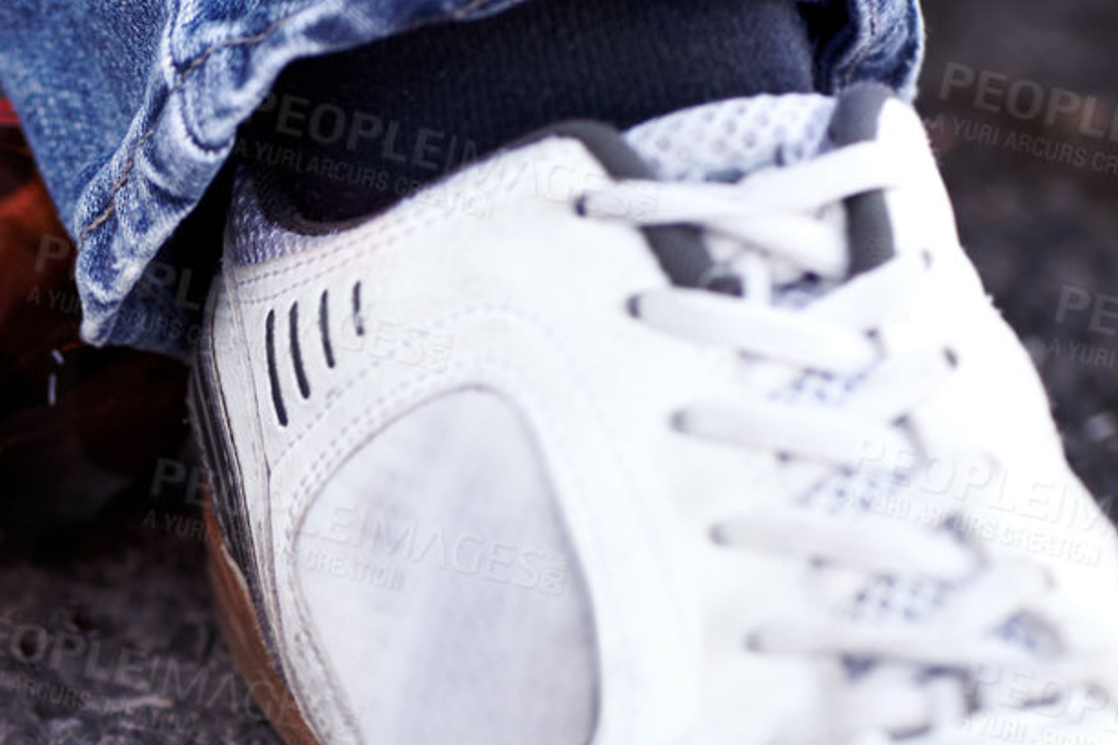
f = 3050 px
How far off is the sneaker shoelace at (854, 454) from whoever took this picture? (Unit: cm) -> 35 cm
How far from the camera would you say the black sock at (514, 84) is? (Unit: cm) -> 38 cm
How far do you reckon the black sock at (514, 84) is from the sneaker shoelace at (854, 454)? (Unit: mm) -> 69 mm
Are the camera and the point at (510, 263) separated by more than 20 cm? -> Yep
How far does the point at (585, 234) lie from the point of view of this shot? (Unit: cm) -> 36 cm
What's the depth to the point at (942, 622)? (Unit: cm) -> 34 cm
